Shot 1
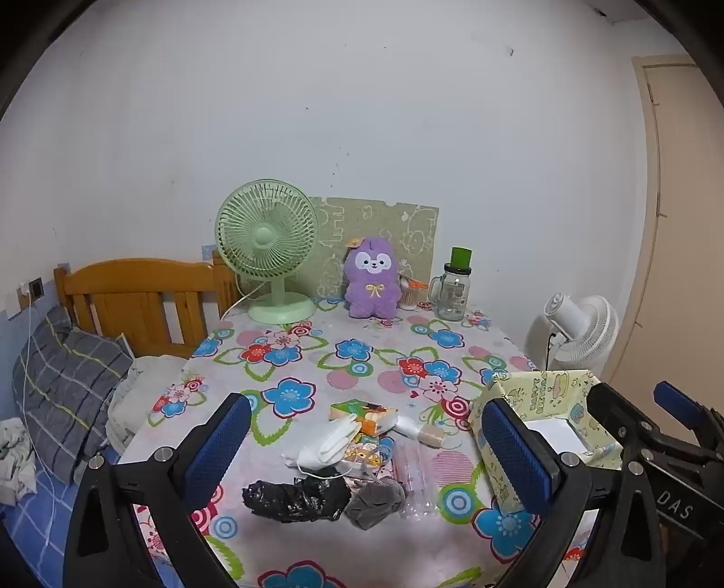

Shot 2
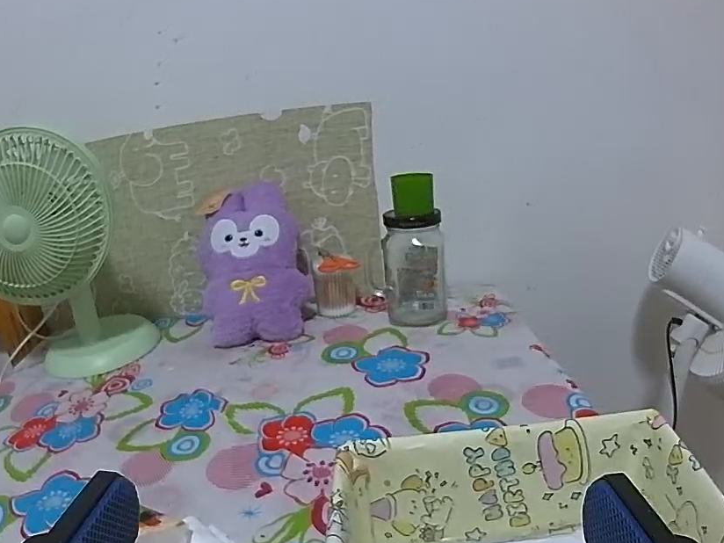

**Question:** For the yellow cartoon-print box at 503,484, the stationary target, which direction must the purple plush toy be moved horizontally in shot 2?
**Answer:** right

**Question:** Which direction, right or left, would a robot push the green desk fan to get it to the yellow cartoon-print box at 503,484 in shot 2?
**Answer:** right

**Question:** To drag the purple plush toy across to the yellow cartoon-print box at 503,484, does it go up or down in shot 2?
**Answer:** down

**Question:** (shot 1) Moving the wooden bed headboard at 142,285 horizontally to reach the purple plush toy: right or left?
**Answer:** right

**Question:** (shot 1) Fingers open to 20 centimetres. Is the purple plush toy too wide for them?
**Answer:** nope

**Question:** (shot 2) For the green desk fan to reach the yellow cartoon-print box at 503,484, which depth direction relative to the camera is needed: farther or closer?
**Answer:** closer

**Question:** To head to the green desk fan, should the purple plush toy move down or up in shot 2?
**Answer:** up

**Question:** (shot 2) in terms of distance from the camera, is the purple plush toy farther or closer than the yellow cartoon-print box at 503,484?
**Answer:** farther

